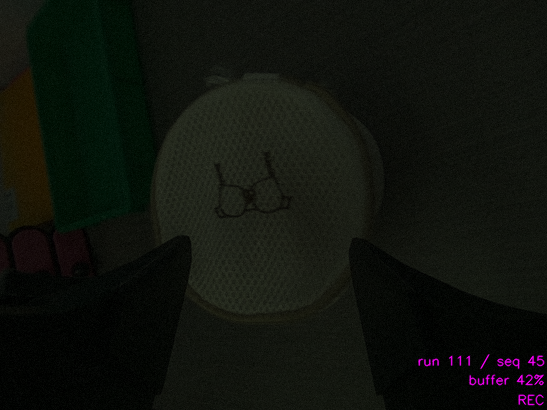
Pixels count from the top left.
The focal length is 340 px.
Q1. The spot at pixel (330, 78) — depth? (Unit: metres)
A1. Approximately 0.320 m

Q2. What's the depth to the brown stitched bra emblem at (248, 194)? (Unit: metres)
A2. Approximately 0.219 m

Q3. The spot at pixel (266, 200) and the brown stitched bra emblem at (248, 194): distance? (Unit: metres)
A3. Approximately 0.014 m

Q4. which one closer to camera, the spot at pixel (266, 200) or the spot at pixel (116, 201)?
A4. The spot at pixel (266, 200)

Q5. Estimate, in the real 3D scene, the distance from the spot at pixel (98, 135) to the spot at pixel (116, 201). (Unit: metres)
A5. Approximately 0.124 m

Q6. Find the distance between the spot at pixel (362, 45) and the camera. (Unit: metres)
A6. Approximately 0.299 m

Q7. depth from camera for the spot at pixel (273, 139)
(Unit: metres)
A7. Approximately 0.207 m

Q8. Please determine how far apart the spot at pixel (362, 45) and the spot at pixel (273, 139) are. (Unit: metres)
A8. Approximately 0.160 m

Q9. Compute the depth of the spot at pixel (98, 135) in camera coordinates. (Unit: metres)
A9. Approximately 0.575 m

